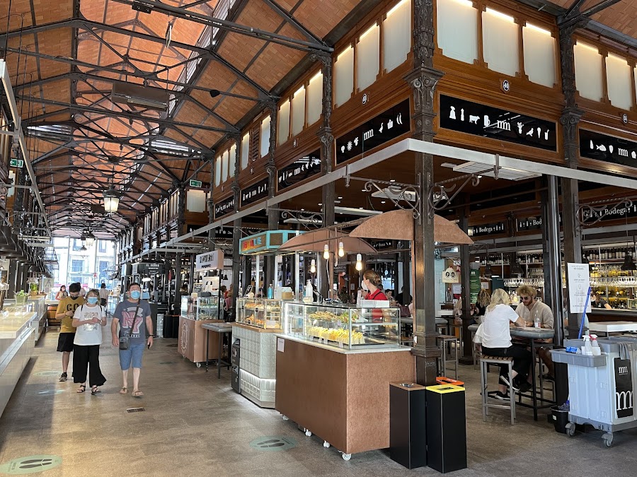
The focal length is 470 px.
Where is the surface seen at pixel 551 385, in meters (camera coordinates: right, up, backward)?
(4.23, -2.68, -8.51)

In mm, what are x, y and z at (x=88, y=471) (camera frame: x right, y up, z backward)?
(-2168, -2205, -4414)

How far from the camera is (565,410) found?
577cm

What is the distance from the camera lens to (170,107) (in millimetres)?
13711

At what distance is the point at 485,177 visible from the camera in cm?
877

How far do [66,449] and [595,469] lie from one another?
213 inches

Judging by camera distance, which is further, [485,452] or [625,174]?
[625,174]

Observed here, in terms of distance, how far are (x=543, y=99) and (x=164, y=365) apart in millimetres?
8988

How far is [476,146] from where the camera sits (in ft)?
20.2

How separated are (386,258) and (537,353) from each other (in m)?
10.2

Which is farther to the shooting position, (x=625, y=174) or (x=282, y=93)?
(x=282, y=93)

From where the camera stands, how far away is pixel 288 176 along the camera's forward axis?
9.38 metres

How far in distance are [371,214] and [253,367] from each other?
4609 millimetres

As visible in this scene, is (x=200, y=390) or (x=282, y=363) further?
(x=200, y=390)

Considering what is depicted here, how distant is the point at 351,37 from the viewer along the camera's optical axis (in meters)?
7.51

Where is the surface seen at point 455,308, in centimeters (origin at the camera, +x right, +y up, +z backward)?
(350, -179, -1195)

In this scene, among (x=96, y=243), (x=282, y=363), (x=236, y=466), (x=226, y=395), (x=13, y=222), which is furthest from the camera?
(x=96, y=243)

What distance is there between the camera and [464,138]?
19.7 ft

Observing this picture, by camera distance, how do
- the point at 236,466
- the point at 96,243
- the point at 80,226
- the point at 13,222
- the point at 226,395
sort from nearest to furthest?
the point at 236,466
the point at 226,395
the point at 13,222
the point at 80,226
the point at 96,243

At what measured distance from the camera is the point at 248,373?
24.4ft

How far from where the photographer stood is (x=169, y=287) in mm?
20703

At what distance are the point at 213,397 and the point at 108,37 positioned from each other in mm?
9058

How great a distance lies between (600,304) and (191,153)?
12457 mm
